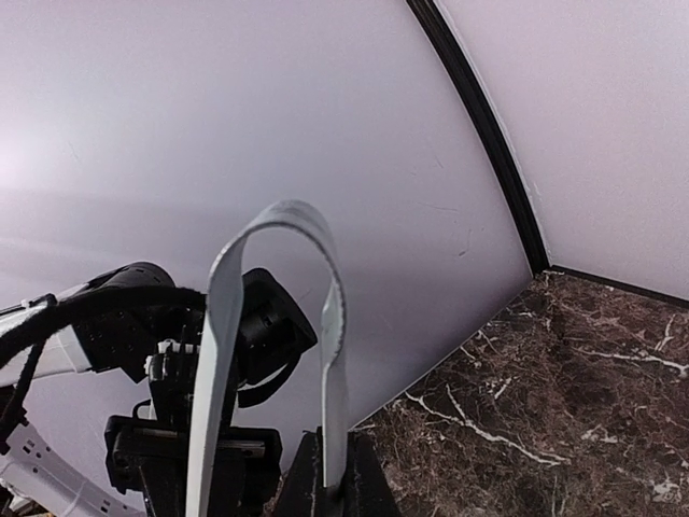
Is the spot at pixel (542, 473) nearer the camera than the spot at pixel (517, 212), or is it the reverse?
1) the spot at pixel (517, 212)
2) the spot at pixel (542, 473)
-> 2
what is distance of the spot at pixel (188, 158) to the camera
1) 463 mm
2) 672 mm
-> 1
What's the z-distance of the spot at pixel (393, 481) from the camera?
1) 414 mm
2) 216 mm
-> 1
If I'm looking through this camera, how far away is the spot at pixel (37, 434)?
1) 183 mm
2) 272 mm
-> 2
